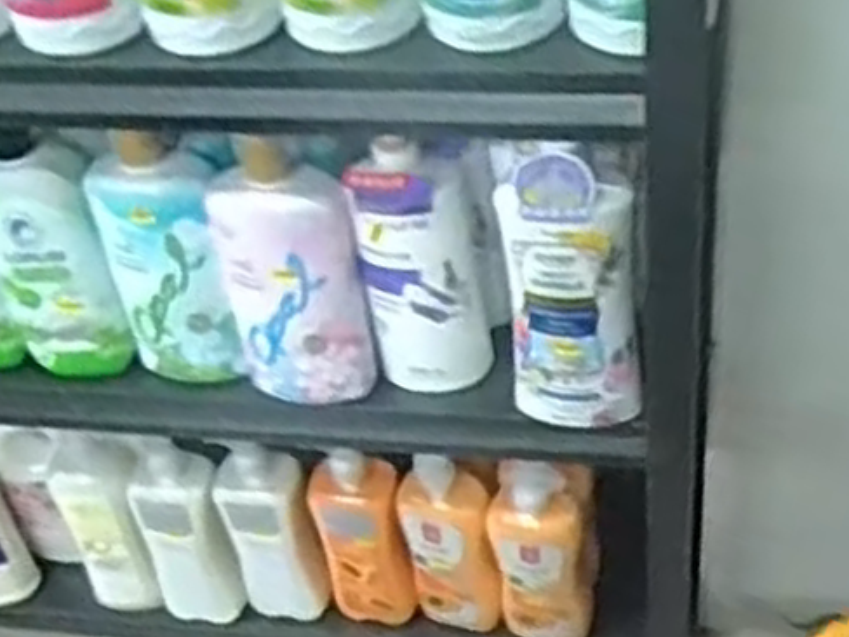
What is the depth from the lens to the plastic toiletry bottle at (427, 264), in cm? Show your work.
Opposite edges: (395, 135), (443, 395)
Actual size parallel to the image plane ≈ 21.6 cm
Size in the image = √((443 − 395)² + (395 − 135)²) = 264 px
Focal length ≈ 1300 px
Depth = focal length × actual size ÷ size in the image = 1300 × 21.6 ÷ 264 = 106.4 cm
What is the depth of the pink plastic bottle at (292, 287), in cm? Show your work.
Opposite edges: (261, 135), (315, 405)
Actual size parallel to the image plane ≈ 22.7 cm
Size in the image = √((315 − 261)² + (405 − 135)²) = 275 px
Depth = focal length × actual size ÷ size in the image = 1300 × 22.7 ÷ 275 = 107.3 cm
